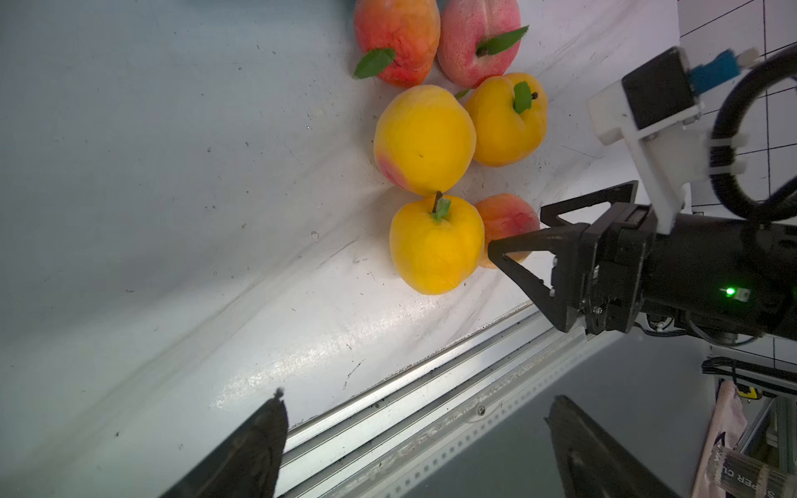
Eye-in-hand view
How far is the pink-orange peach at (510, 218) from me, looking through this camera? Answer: I'd say 237 millimeters.
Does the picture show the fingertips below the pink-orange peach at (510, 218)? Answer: Yes.
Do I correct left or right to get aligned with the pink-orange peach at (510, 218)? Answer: Right, no doubt.
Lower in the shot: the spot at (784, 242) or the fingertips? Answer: The fingertips are lower in the shot.
